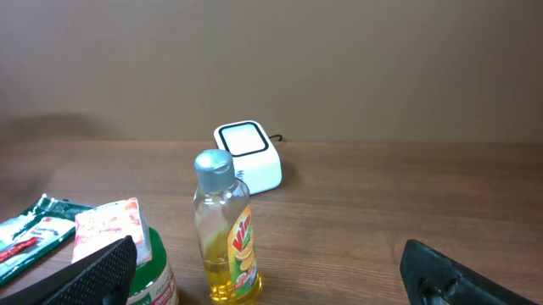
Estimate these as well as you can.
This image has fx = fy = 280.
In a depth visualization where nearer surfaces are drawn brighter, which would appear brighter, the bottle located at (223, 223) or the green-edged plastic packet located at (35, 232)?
The bottle
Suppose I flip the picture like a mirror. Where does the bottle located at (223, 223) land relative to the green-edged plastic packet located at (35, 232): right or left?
Left
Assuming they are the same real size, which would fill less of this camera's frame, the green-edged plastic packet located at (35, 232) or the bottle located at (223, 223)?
The green-edged plastic packet
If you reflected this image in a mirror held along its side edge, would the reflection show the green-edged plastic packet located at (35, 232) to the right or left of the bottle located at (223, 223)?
Right
